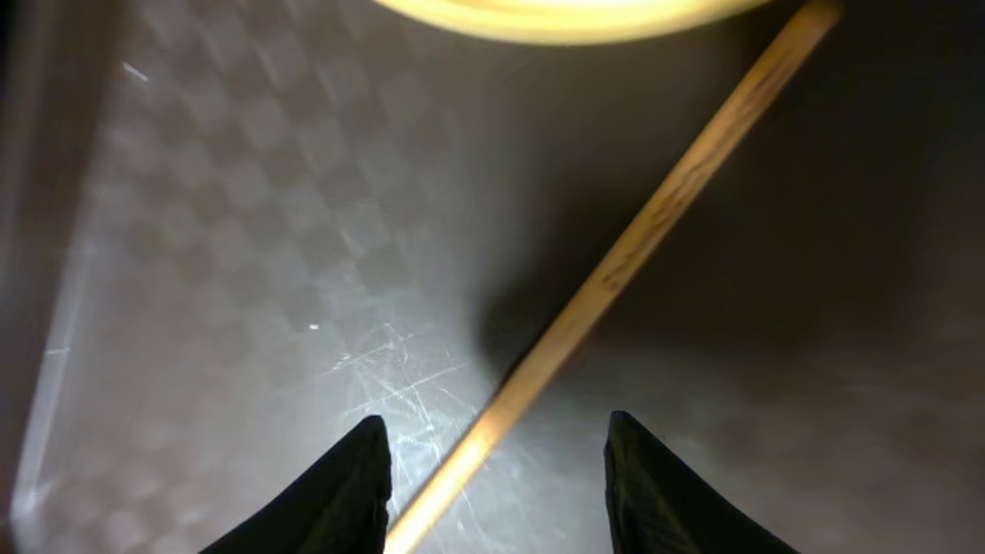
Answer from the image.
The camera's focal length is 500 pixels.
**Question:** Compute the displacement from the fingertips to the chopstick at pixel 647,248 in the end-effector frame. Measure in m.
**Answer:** Right by 0.037 metres, up by 0.028 metres and forward by 0.037 metres.

